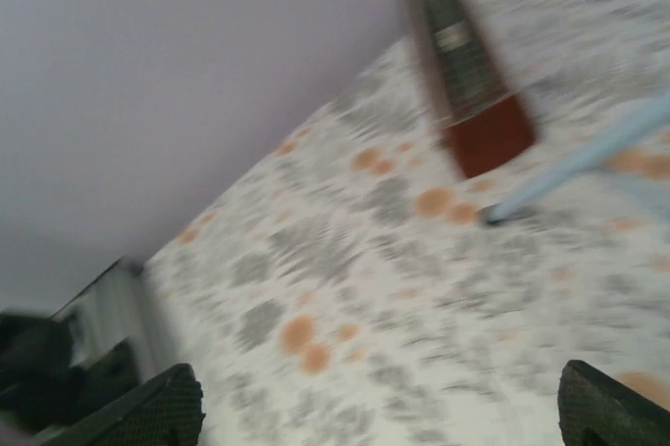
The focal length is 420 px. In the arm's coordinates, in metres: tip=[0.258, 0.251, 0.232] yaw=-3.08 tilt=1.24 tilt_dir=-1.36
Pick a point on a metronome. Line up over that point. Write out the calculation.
Metronome: at (484, 123)
Going straight down, the gripper lands: below the image
Gap right in the image ≈ 0.038 m
Gap up in the image ≈ 0.322 m
Image right, in the arm's axes = (cos(yaw), sin(yaw)) = (cos(-3.08), sin(-3.08)) = (-0.998, -0.062)
Image up, in the arm's axes = (-sin(yaw), cos(yaw)) = (0.062, -0.998)
Move = gap right · image right + gap up · image up = 0.038 · (-0.998, -0.062) + 0.322 · (0.062, -0.998) = (-0.018, -0.324) m
Goal = tip + move = (0.258, 0.251) + (-0.018, -0.324) = (0.240, -0.073) m
Length of the move = √((-0.018)² + (-0.324)²) = 0.324 m
Lined up before the move (within 0.02 m)? 0.324 ≥ 0.02, so no
